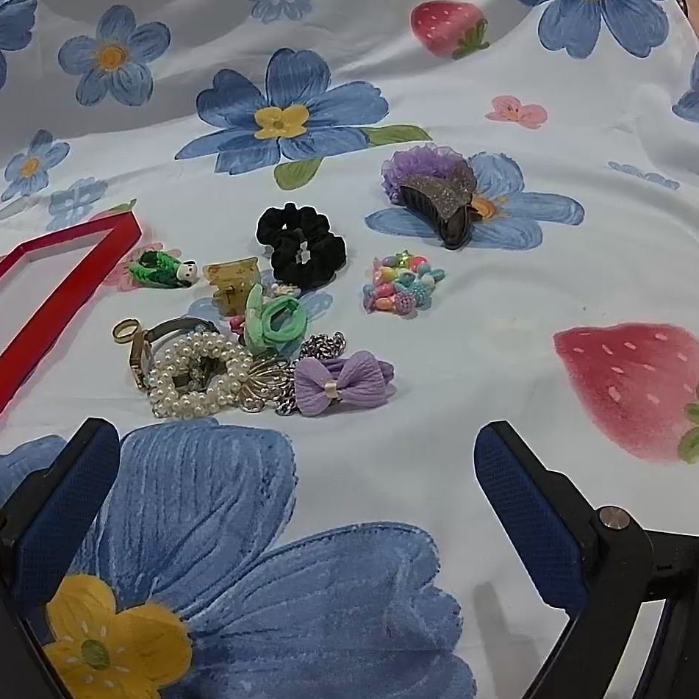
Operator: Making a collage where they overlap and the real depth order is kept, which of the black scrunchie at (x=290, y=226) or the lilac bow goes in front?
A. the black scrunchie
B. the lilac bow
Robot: B
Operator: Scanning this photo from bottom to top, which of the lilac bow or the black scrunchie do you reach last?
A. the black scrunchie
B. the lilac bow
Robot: A
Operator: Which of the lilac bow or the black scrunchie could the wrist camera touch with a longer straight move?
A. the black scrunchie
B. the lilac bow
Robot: A
